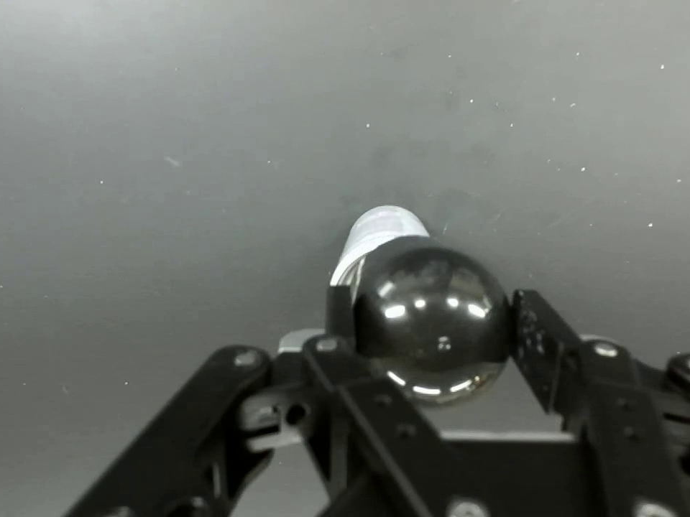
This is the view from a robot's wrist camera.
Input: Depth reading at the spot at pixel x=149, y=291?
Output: 36.9 cm
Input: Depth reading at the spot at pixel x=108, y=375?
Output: 38.6 cm
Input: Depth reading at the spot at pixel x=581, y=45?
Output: 31.8 cm
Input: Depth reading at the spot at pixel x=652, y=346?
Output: 35.4 cm
